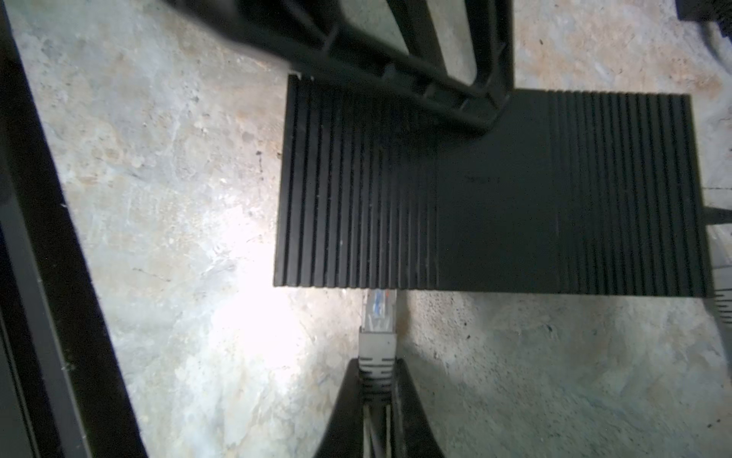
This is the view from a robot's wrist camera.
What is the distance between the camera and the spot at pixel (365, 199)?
about 85 mm
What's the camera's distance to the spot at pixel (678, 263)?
about 85 mm
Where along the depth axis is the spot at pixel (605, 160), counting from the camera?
about 92 mm
